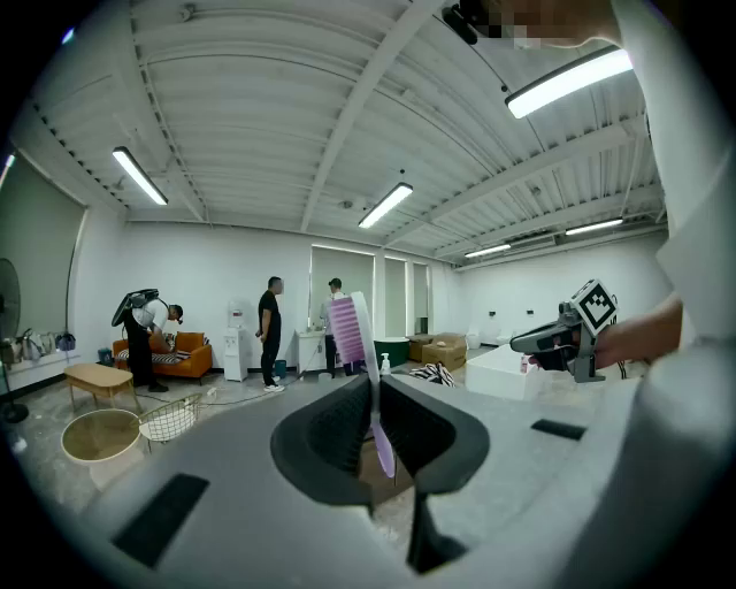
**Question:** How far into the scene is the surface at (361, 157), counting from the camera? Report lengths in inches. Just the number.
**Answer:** 63.3

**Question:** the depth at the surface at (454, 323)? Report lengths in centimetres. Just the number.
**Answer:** 518.3

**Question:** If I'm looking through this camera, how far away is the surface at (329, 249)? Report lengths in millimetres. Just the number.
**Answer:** 3621

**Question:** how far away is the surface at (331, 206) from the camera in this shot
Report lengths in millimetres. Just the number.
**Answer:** 2607

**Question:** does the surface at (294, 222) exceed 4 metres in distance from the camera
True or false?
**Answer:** false

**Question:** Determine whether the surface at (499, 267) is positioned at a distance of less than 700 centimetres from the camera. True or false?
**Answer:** true

